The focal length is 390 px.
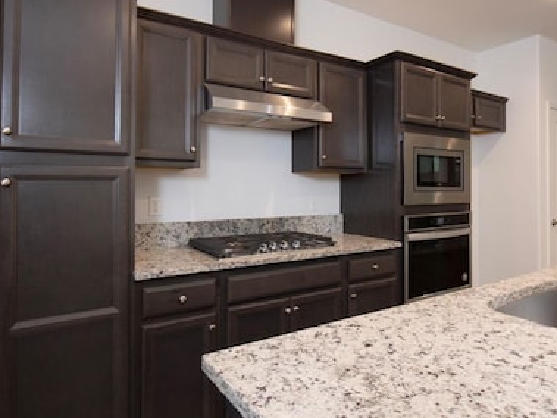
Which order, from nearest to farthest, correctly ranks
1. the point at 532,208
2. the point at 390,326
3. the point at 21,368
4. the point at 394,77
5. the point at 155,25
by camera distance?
the point at 390,326 < the point at 21,368 < the point at 155,25 < the point at 394,77 < the point at 532,208

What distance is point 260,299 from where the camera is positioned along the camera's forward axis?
6.74 feet

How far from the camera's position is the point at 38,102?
159 centimetres

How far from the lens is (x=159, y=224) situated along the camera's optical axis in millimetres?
2397

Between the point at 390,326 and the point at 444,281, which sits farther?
the point at 444,281

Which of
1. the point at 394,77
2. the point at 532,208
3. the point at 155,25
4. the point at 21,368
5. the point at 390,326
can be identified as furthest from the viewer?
the point at 532,208

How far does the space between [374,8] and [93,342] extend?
297cm

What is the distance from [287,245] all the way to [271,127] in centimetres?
89

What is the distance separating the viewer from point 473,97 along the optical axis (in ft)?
10.8

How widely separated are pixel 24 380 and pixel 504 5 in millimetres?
3739

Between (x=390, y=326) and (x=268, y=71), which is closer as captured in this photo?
(x=390, y=326)

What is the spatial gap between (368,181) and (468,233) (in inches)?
37.8

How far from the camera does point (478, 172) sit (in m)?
3.86

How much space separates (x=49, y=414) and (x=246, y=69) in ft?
6.09

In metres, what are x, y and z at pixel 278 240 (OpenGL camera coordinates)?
(0.01, -0.18, -2.38)

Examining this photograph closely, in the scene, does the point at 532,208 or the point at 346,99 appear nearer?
the point at 346,99

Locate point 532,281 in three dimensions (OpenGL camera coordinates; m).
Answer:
(0.91, -0.26, -1.31)

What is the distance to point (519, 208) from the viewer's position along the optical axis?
3447mm

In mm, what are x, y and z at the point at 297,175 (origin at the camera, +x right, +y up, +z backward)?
(158, 258, -2903)

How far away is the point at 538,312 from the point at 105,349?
169 centimetres

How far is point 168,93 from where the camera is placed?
2.06 meters

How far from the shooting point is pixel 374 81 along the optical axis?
9.04 feet

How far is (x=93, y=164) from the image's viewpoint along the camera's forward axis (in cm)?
170
